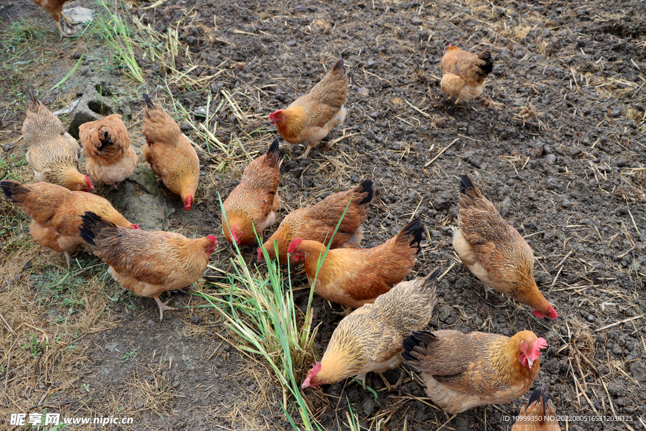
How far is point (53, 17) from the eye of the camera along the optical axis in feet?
19.3

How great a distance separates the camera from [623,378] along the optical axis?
11.3 feet

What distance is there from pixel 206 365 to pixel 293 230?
4.97ft

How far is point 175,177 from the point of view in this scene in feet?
14.6

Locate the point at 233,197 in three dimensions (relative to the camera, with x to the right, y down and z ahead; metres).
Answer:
(-1.02, -0.20, 4.31)

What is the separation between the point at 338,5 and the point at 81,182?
5214mm

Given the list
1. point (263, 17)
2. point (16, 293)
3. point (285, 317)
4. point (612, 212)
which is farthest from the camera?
point (263, 17)

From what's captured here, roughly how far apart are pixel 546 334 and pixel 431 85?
3.87 meters

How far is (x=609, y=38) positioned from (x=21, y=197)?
331 inches

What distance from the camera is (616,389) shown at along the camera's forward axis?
3.37m

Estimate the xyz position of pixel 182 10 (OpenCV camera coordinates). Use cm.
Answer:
(-247, -359, 668)

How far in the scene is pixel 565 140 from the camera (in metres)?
5.16

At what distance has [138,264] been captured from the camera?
3527 millimetres

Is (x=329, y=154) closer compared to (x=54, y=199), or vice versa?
(x=54, y=199)

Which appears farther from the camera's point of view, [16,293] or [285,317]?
[16,293]

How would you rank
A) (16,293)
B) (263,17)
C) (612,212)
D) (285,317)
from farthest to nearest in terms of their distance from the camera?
(263,17), (612,212), (16,293), (285,317)

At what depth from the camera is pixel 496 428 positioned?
10.7 feet

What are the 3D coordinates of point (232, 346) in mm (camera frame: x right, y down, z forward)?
(-847, 1221, 3566)

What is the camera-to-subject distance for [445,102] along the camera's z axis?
223 inches

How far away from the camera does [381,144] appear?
518cm

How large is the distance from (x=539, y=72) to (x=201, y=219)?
5.52m

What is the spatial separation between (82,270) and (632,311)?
5.63m
